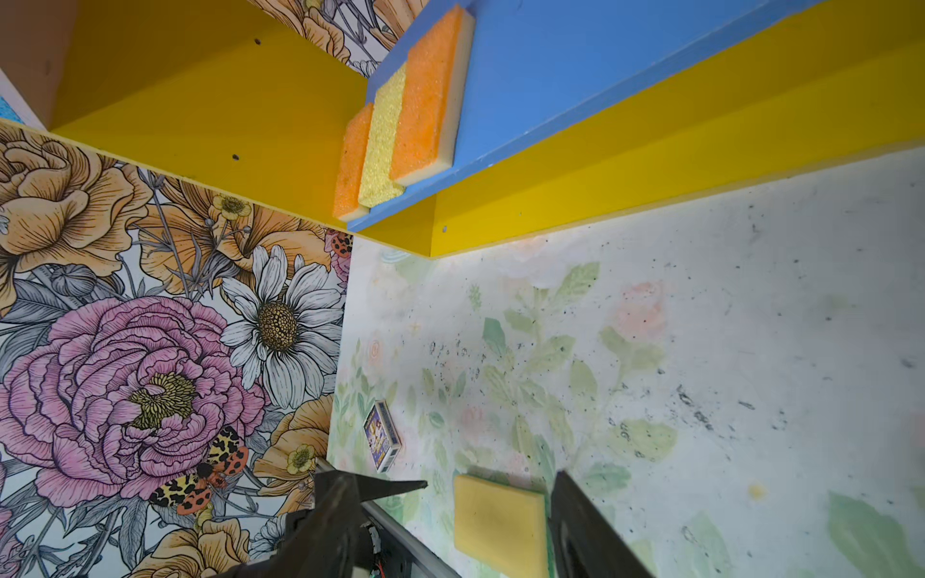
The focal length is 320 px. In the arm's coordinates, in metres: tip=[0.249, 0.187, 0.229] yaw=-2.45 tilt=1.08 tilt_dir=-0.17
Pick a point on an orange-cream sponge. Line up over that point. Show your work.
Orange-cream sponge: pixel (438, 57)
Spot straight below the gripper: (689, 435)
Gap right in the image: about -0.076 m
Gap up in the image: about 0.268 m
Image right, in the arm's axes = (cos(yaw), sin(yaw)) = (cos(-2.45), sin(-2.45)) = (-0.770, -0.638)
Image up, in the arm's axes = (-sin(yaw), cos(yaw)) = (0.638, -0.770)
Move = gap right * image right + gap up * image up = -0.076 * (-0.770, -0.638) + 0.268 * (0.638, -0.770) = (0.230, -0.158) m
New position = tip + move = (0.249, 0.187) + (0.230, -0.158) = (0.479, 0.029) m
Distance to move = sqrt(0.230^2 + (-0.158)^2) = 0.279 m
Lined up before the move (within 0.02 m)? 0.279 >= 0.02, so no
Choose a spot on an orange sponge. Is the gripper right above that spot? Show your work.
Orange sponge: pixel (348, 209)
Spot straight below the gripper: (689, 435)
Gap right in the image: about -0.247 m
Gap up in the image: about 0.221 m
Image right, in the arm's axes = (cos(yaw), sin(yaw)) = (cos(-2.45), sin(-2.45)) = (-0.770, -0.638)
Image up, in the arm's axes = (-sin(yaw), cos(yaw)) = (0.638, -0.770)
Move = gap right * image right + gap up * image up = -0.247 * (-0.770, -0.638) + 0.221 * (0.638, -0.770) = (0.331, -0.013) m
New position = tip + move = (0.249, 0.187) + (0.331, -0.013) = (0.580, 0.174) m
Distance to move = sqrt(0.331^2 + (-0.013)^2) = 0.331 m
Lined up (within 0.02 m)? 0.331 >= 0.02, so no
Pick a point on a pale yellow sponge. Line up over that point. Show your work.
Pale yellow sponge: pixel (377, 189)
Spot straight below the gripper: (689, 435)
Gap right in the image: about -0.181 m
Gap up in the image: about 0.212 m
Image right, in the arm's axes = (cos(yaw), sin(yaw)) = (cos(-2.45), sin(-2.45)) = (-0.770, -0.638)
Image up, in the arm's axes = (-sin(yaw), cos(yaw)) = (0.638, -0.770)
Move = gap right * image right + gap up * image up = -0.181 * (-0.770, -0.638) + 0.212 * (0.638, -0.770) = (0.275, -0.048) m
New position = tip + move = (0.249, 0.187) + (0.275, -0.048) = (0.524, 0.139) m
Distance to move = sqrt(0.275^2 + (-0.048)^2) = 0.279 m
Lined up before the move (within 0.02 m)? 0.279 >= 0.02, so no
